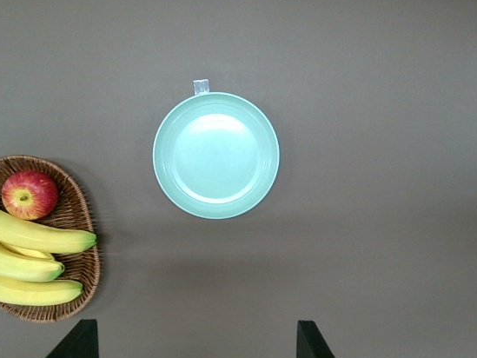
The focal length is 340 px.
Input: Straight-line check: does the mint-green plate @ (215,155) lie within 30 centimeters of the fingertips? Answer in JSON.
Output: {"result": false}
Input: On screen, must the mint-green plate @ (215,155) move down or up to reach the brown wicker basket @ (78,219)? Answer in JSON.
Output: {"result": "down"}
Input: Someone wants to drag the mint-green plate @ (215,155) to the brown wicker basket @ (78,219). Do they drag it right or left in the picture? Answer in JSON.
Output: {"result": "left"}
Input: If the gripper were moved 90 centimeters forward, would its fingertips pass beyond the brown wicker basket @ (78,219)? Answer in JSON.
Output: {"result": true}
